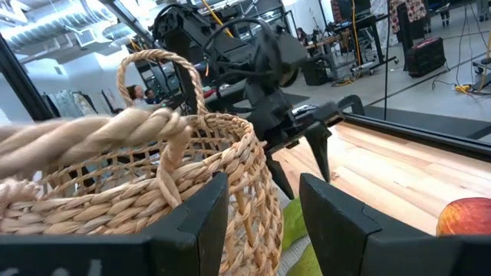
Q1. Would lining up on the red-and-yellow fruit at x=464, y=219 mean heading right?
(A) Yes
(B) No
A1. (A) Yes

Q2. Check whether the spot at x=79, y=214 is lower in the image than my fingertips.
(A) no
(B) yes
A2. (B) yes

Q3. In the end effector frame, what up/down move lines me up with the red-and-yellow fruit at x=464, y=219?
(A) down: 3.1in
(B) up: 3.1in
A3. (A) down: 3.1in

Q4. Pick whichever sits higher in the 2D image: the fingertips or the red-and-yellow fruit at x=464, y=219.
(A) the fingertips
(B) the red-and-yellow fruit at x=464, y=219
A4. (A) the fingertips

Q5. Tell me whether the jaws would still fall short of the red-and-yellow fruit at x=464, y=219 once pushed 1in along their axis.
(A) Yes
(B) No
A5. (A) Yes

